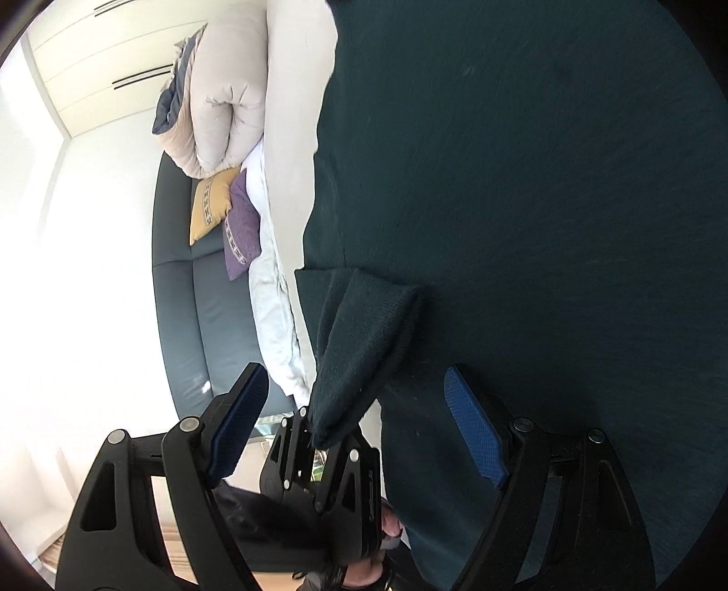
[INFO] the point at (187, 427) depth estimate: 0.07 meters.
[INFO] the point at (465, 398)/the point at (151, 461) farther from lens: The point at (465, 398).
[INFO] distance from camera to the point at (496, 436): 0.06 meters.
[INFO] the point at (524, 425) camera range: 0.07 meters.
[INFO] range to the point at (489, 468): 0.06 meters.
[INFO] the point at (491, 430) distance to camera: 0.07 meters.
